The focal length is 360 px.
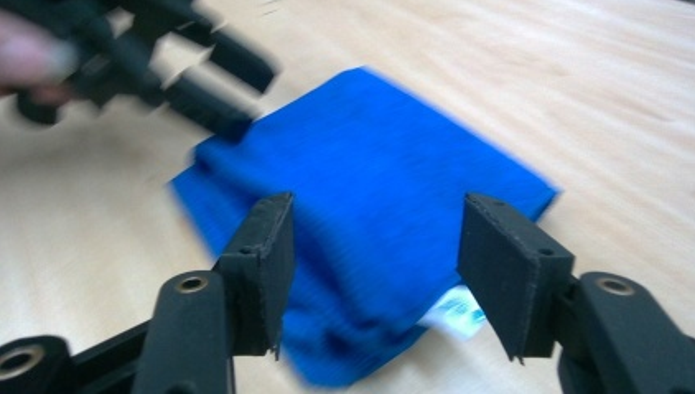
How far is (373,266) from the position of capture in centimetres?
15.4

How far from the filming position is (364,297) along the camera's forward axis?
14.5 cm

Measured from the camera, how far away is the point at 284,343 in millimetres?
149

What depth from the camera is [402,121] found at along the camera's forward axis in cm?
21.0

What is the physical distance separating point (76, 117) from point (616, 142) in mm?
372

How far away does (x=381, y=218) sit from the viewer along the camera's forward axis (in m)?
0.176

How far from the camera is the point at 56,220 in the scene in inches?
7.97

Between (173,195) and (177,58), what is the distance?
0.534ft

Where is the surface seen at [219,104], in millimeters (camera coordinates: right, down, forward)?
(-62, -45, 173)

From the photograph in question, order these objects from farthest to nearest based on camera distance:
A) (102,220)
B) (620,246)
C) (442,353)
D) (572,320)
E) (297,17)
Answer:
(297,17) > (102,220) > (620,246) > (442,353) > (572,320)

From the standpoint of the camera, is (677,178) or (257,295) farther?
(677,178)

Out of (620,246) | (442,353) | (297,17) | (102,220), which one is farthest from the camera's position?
(297,17)

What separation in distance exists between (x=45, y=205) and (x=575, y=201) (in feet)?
1.001

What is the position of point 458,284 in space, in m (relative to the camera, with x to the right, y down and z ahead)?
(0.045, 0.035, 0.145)

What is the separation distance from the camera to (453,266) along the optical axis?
155 mm

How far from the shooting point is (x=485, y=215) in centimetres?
8.7

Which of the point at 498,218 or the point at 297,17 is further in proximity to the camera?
the point at 297,17

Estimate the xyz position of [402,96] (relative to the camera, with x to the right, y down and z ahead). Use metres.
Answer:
(0.034, -0.062, 0.219)

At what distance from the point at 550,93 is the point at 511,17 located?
0.117m

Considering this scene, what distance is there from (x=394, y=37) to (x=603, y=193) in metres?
0.208

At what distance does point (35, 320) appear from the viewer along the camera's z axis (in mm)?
166

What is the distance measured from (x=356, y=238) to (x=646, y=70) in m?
0.275
